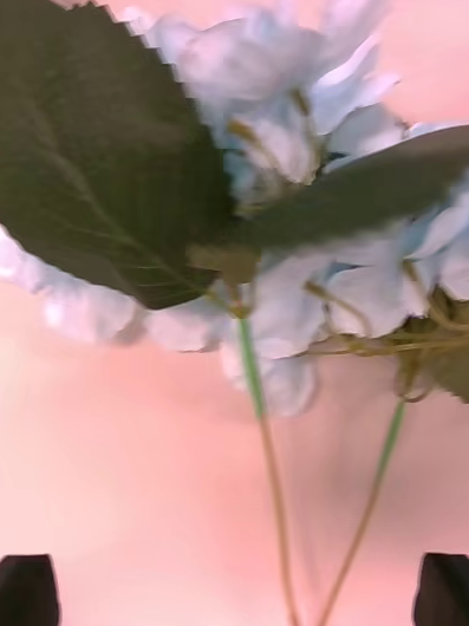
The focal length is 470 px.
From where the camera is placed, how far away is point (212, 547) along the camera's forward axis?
0.881 feet

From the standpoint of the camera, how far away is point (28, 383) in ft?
0.819

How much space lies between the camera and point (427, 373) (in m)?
0.245

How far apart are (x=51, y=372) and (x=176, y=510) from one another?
4.20 inches

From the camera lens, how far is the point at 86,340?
235 millimetres

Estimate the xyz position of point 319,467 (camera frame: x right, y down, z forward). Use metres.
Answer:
(0.048, 0.088, 0.257)

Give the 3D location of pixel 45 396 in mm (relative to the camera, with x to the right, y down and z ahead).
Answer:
(-103, 46, 251)

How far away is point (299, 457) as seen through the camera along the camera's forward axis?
25.6 centimetres

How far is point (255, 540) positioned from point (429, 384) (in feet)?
0.444

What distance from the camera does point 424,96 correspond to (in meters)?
0.220

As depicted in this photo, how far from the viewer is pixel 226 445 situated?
10.06 inches

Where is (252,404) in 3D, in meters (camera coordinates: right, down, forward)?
(0.010, 0.050, 0.250)

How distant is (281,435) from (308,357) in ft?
0.155

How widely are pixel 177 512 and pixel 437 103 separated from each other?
254mm

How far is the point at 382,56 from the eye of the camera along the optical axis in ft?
0.711

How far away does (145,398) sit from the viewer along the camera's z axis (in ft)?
0.822

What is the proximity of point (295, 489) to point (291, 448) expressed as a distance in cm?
2.6

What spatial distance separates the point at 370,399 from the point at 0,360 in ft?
0.657
